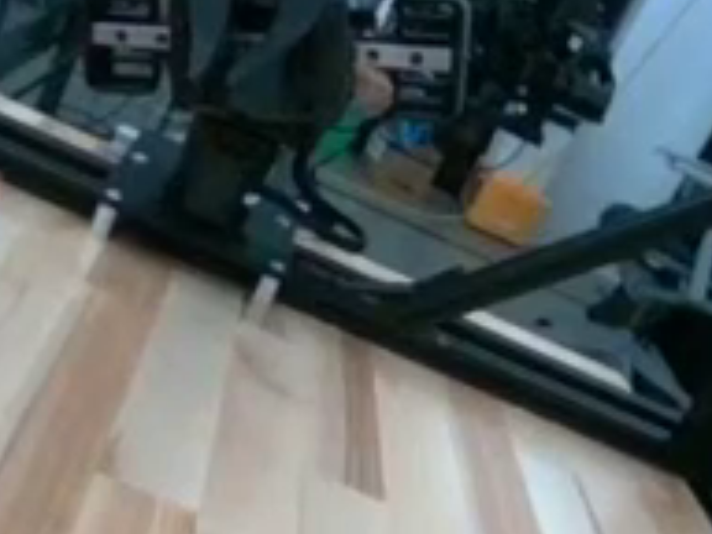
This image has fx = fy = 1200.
Query: Which object, pixel [239, 216] or pixel [153, 343], has more distance to the camera?
Result: pixel [239, 216]
Query: How far into the scene is pixel [139, 487], counting from the camera?
Result: ~47.3 cm
Query: Tell me how far into the scene pixel [5, 194] sits, measured from the camera.
Result: ~71.5 cm
